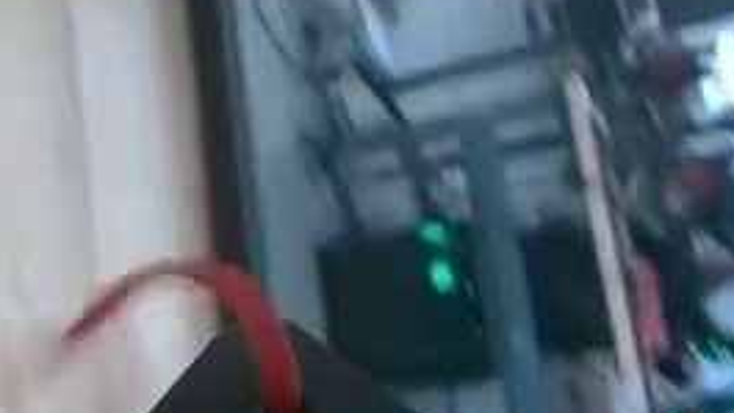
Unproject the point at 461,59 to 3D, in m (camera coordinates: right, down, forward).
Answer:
(0.330, -0.548, 3.506)

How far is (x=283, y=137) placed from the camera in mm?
2869

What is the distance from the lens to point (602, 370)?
9.716ft

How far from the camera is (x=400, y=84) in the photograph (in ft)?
11.56

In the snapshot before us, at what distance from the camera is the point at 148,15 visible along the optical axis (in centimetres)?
40.0

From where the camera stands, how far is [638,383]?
2865 millimetres

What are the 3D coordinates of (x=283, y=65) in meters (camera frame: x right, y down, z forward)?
(-0.281, -0.465, 2.978)

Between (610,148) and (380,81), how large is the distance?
84.6 centimetres

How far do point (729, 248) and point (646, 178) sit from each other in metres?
0.33

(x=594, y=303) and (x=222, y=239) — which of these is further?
(x=594, y=303)

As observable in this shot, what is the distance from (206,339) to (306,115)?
8.935 ft

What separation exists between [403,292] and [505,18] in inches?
48.09

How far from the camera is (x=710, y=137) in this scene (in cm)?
321.7

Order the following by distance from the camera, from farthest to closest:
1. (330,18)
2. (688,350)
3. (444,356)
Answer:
(330,18), (688,350), (444,356)

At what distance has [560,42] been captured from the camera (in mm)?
3357

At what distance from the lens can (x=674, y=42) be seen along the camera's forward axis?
3.20 metres

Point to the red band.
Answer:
(272, 367)

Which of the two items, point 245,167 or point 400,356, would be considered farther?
point 400,356
